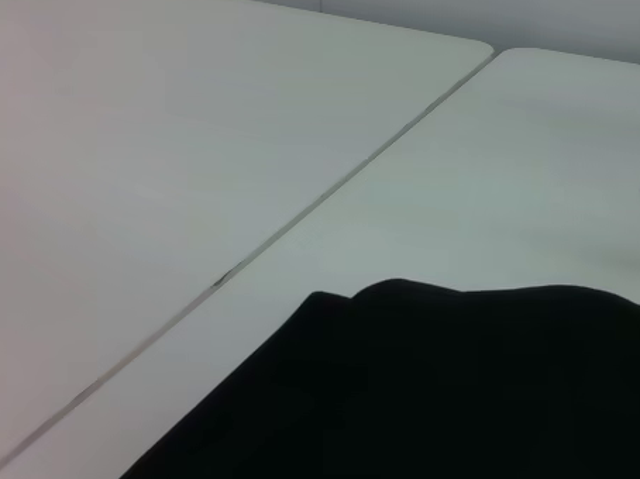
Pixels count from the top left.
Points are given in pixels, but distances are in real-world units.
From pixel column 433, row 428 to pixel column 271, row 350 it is 0.092 m.
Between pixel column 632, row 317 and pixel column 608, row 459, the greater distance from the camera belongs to pixel column 632, row 317.
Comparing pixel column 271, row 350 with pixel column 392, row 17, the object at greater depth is pixel column 392, row 17.
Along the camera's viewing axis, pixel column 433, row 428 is 0.371 m out.
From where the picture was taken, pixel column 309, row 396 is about 0.390 m away.
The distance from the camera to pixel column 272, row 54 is 0.817 m.
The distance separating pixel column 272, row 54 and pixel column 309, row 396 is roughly 0.495 m.
